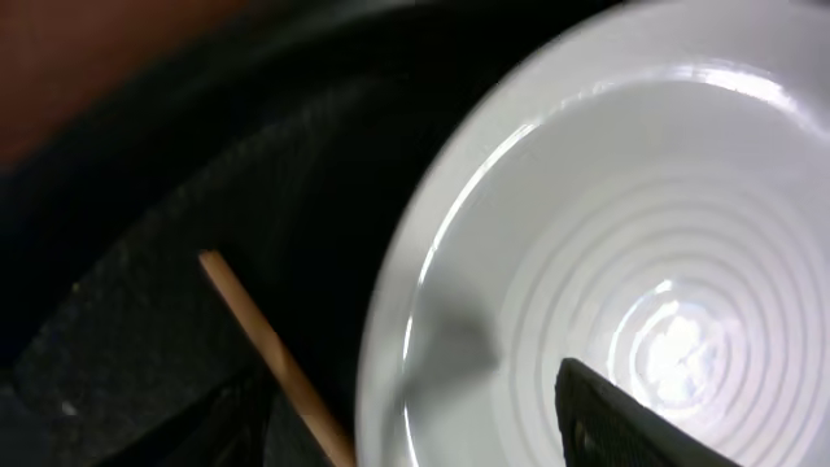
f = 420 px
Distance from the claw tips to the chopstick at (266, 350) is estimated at 3.6 centimeters.
